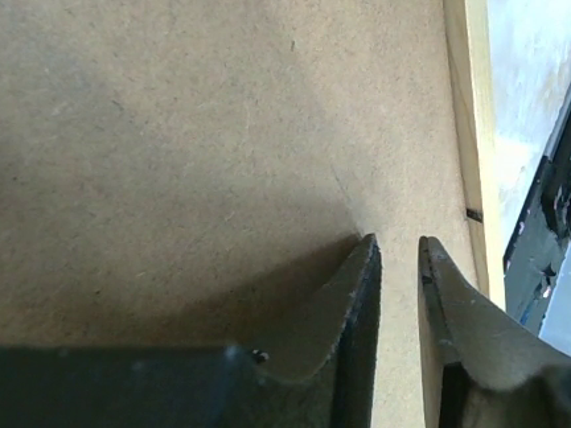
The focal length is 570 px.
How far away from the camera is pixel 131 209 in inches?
3.65

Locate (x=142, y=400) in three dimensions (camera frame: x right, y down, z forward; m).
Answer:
(-0.008, 0.011, 0.037)

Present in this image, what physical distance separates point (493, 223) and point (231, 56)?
0.516 feet

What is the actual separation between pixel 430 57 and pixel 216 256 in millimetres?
88

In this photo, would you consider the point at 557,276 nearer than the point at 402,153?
No

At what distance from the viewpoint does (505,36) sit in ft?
0.721

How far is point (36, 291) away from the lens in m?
0.084

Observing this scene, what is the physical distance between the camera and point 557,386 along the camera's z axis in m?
0.038

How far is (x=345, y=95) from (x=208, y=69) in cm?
4.2

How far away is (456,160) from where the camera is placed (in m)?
0.189

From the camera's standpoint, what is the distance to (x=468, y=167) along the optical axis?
0.631 ft

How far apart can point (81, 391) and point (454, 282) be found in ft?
0.286

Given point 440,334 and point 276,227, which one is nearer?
point 440,334

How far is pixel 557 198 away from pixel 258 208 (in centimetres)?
26.3

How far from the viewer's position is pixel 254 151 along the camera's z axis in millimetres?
110

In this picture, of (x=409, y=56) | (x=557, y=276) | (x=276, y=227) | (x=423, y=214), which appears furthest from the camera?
(x=557, y=276)

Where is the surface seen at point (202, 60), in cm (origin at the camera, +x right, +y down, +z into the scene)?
(-1.3, -2.5, 9.6)

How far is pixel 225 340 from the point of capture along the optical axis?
0.118 m

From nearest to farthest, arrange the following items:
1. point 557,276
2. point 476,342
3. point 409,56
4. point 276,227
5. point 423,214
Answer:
point 476,342, point 276,227, point 409,56, point 423,214, point 557,276

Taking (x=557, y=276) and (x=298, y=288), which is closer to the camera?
(x=298, y=288)

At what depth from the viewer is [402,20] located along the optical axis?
0.140 metres

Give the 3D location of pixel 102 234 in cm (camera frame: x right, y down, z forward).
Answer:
(-2.6, 0.3, 9.0)

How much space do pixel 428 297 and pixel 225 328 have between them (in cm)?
4.0
